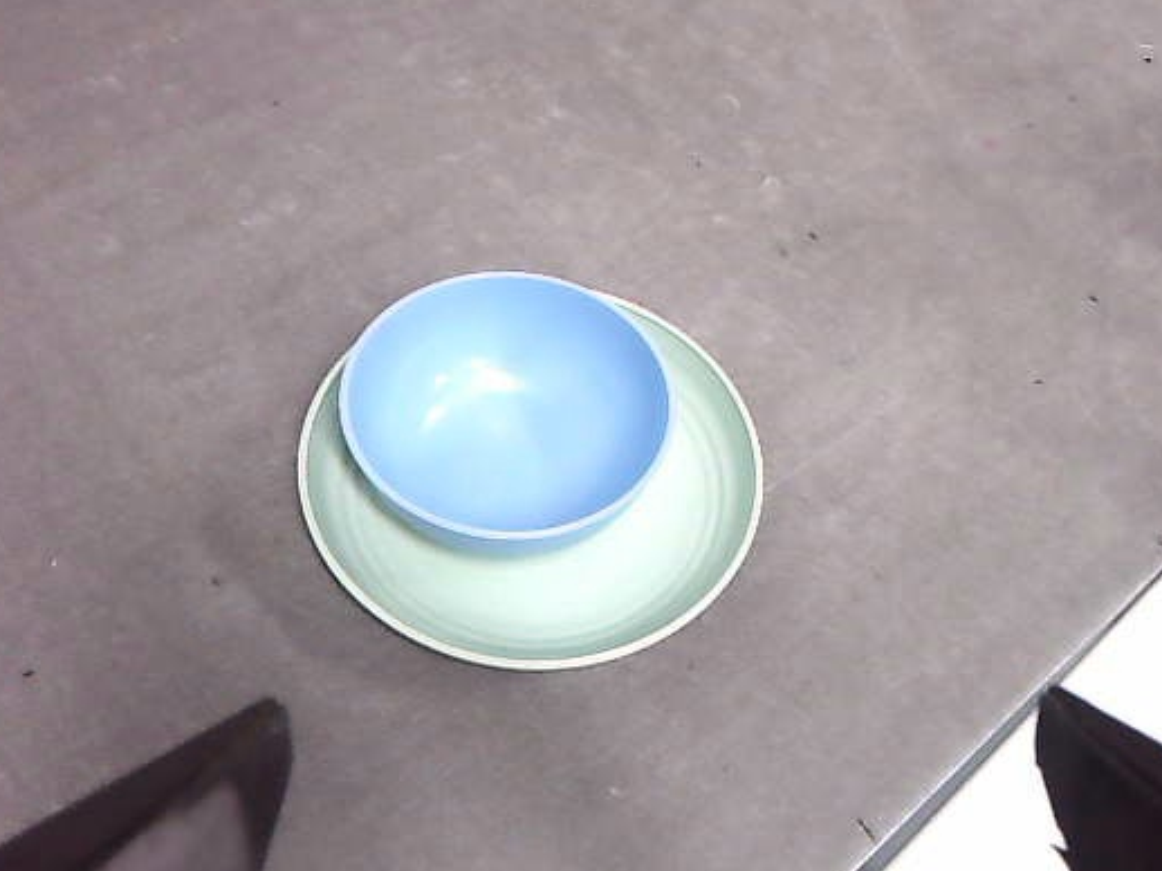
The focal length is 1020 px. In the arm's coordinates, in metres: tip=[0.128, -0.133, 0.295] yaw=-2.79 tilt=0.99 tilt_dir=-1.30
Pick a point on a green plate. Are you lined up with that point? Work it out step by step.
Green plate: pixel (609, 578)
Spot straight below the gripper: below the picture
Error right in the picture ≈ 0.006 m
Error up in the picture ≈ 0.175 m
Picture right, in the arm's axes = (cos(yaw), sin(yaw)) = (cos(-2.79), sin(-2.79)) = (-0.939, -0.344)
Picture up, in the arm's axes = (-sin(yaw), cos(yaw)) = (0.344, -0.939)
Move = error right · picture right + error up · picture up = 0.006 · (-0.939, -0.344) + 0.175 · (0.344, -0.939) = (0.055, -0.166) m
New position = tip + move = (0.128, -0.133) + (0.055, -0.166) = (0.183, -0.299) m
Length of the move = √(0.055² + (-0.166)²) = 0.175 m
Lined up (within 0.02 m)? 0.175 ≥ 0.02, so no
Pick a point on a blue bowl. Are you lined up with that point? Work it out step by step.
Blue bowl: pixel (505, 409)
Spot straight below the gripper: below the picture
Error right in the picture ≈ -0.047 m
Error up in the picture ≈ 0.262 m
Picture right, in the arm's axes = (cos(yaw), sin(yaw)) = (cos(-2.79), sin(-2.79)) = (-0.939, -0.344)
Picture up, in the arm's axes = (-sin(yaw), cos(yaw)) = (0.344, -0.939)
Move = error right · picture right + error up · picture up = -0.047 · (-0.939, -0.344) + 0.262 · (0.344, -0.939) = (0.134, -0.230) m
New position = tip + move = (0.128, -0.133) + (0.134, -0.230) = (0.262, -0.363) m
Length of the move = √(0.134² + (-0.230)²) = 0.266 m
Lined up (within 0.02 m)? 0.266 ≥ 0.02, so no
